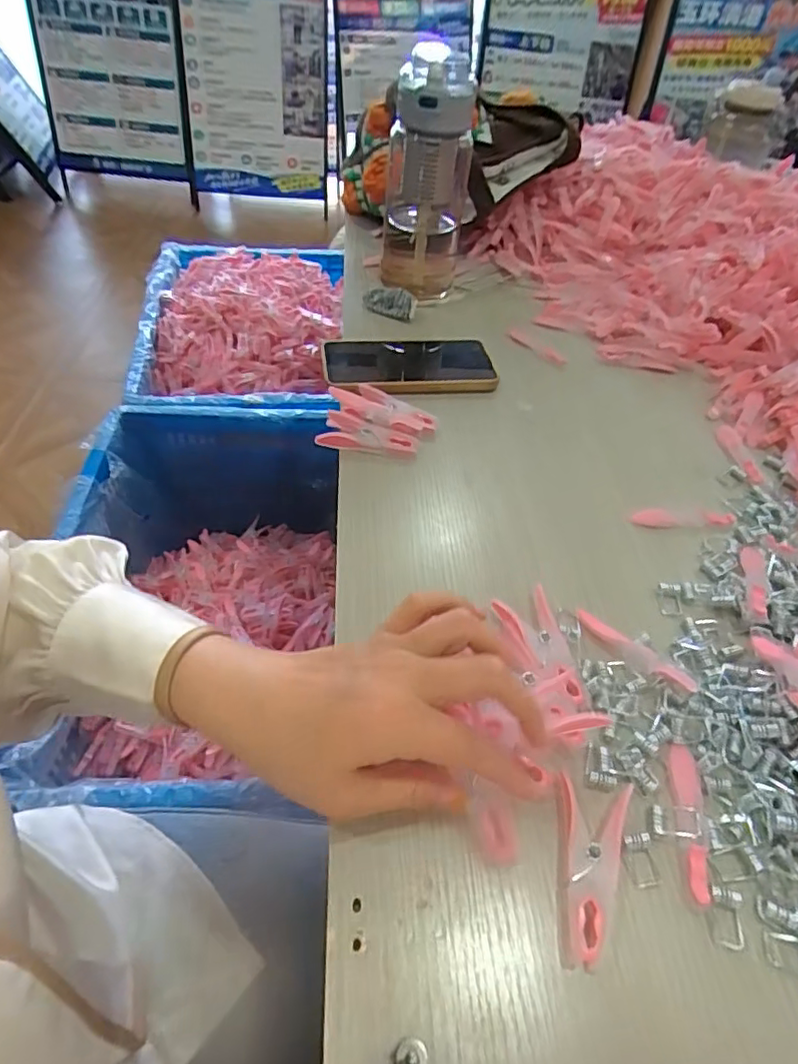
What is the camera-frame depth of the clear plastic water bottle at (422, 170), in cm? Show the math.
Opposite edges: (439, 42), (419, 300)
Actual span parallel to the image plane: about 26.4 cm
Apparent span = sqrt((439 - 419)^2 + (300 - 42)^2) = 259 px
Focal length: about 580 px
Depth = focal length * actual span / apparent span = 580 * 26.4 / 259 = 59.1 cm
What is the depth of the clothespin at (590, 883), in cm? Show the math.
Opposite edges: (617, 793), (589, 970)
Actual span parallel to the image plane: about 8.2 cm
Apparent span = sqrt((617 - 589)^2 + (970 - 793)^2) = 179 px
Depth = focal length * actual span / apparent span = 580 * 8.2 / 179 = 26.6 cm
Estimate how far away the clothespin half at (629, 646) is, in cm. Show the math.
Opposite edges: (576, 613), (695, 692)
Actual span parallel to the image plane: about 8.5 cm
Apparent span = sqrt((695 - 576)^2 + (692 - 613)^2) = 143 px
Depth = focal length * actual span / apparent span = 580 * 8.5 / 143 = 34.5 cm
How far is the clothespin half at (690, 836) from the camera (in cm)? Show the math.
Opposite edges: (678, 743), (705, 909)
Actual span parallel to the image plane: about 8.3 cm
Apparent span = sqrt((705 - 678)^2 + (909 - 743)^2) = 168 px
Depth = focal length * actual span / apparent span = 580 * 8.3 / 168 = 28.7 cm
